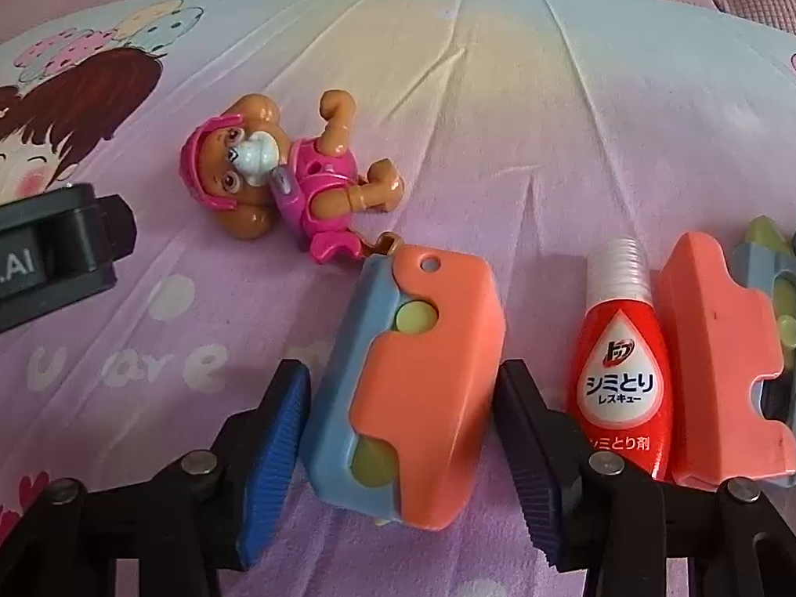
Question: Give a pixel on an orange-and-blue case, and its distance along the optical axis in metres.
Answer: column 412, row 390, 0.099 meters

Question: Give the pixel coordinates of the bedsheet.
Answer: column 506, row 100

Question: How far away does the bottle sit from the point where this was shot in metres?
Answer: It's roughly 0.100 meters from the lens.

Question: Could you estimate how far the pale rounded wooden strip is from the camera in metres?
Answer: I don't see a pale rounded wooden strip.

